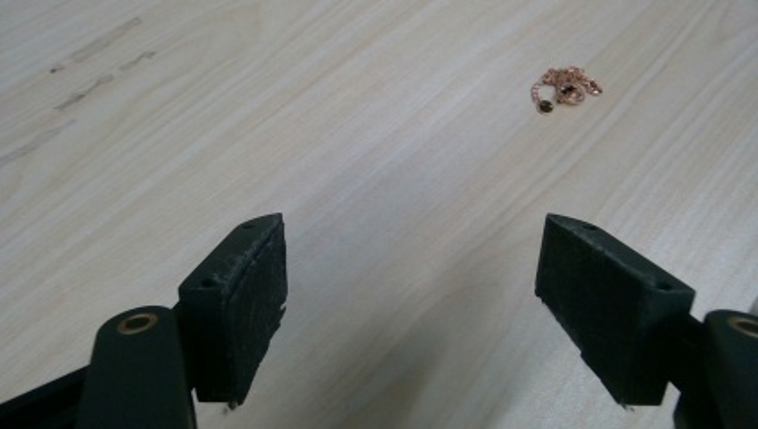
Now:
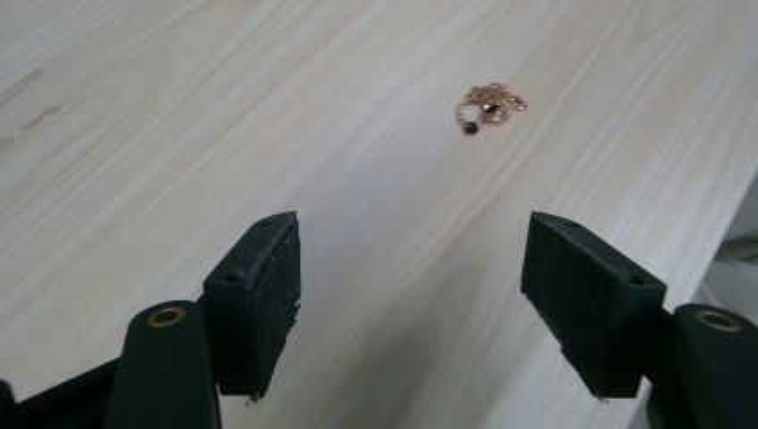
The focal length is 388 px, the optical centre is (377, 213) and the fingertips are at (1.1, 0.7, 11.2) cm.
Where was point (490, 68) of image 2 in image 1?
[568, 53]
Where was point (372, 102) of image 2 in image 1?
[450, 74]
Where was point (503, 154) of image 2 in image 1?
[576, 134]
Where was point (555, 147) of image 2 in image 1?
[628, 132]
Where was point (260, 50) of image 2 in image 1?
[344, 17]
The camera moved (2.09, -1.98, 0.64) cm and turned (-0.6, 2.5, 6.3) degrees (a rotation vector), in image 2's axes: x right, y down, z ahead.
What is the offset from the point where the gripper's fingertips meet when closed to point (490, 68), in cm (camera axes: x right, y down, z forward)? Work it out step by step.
Match in image 1: (568, 53)
Lens distortion: small
With the camera's turn undone = (568, 53) rotated by (0.6, -2.5, -6.3) degrees = (530, 33)
Disparity in x = 530 − 490 = 40 px
Pixels from centre = 530 − 377 = 153 px
Depth = (focal length × move right − pixels from centre × move ahead) ÷ disparity = (388 × 2.09 − 153 × 0.64) ÷ 40 = (810.92 − 97.92) ÷ 40 = 713 ÷ 40 = 17.8 cm
Right of the camera = (x − centre x) × depth ÷ focal length = (490 − 377) × 17.8 ÷ 388 = 5.2 cm
Down from the camera = (y − centre y) × depth ÷ focal length = (68 − 213) × 17.8 ÷ 388 = -6.7 cm
Offset = (right, down, depth) − fingertips = (5.2, -6.7, 17.8) − (1.1, 0.7, 11.2) = (4.1, -7.4, 6.6) cm
Would closing now pinch that exact spot? no
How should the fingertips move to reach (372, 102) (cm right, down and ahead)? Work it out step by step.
Match in image 1: (450, 74)
Lens distortion: small
With the camera's turn undone = (450, 74) rotated by (0.6, -2.5, -6.3) degrees = (417, 64)
Disparity in x = 417 − 372 = 45 px
Pixels from centre = 417 − 377 = 40 px
Depth = (focal length × move right − pixels from centre × move ahead) ÷ disparity = (388 × 2.09 − 40 × 0.64) ÷ 45 = (810.92 − 25.6) ÷ 45 = 785.32 ÷ 45 = 17.5 cm
Right of the camera = (x − centre x) × depth ÷ focal length = (372 − 377) × 17.5 ÷ 388 = -0.2 cm
Down from the camera = (y − centre y) × depth ÷ focal length = (102 − 213) × 17.5 ÷ 388 = -5.0 cm
Offset = (right, down, depth) − fingertips = (-0.2, -5.0, 17.5) − (1.1, 0.7, 11.2) = (-1.3, -5.7, 6.3) cm
Would closing now pinch that exact spot? no
